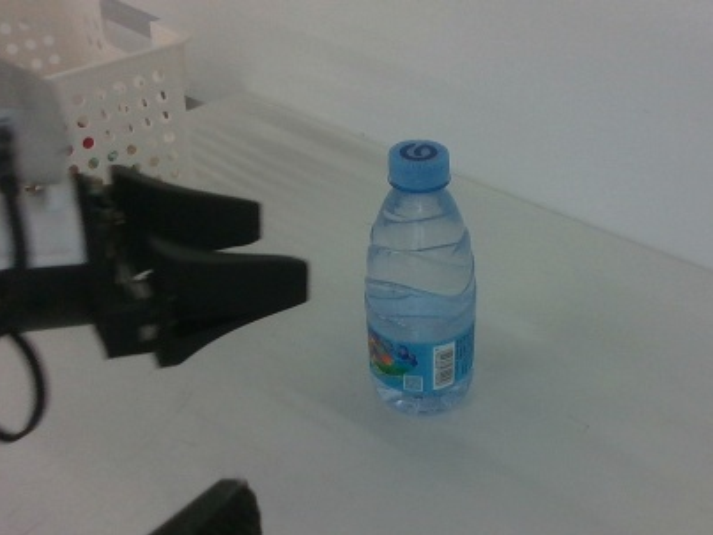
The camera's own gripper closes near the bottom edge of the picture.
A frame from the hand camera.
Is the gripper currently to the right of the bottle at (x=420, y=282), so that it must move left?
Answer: Yep
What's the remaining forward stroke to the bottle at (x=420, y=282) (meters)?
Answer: 0.310 meters
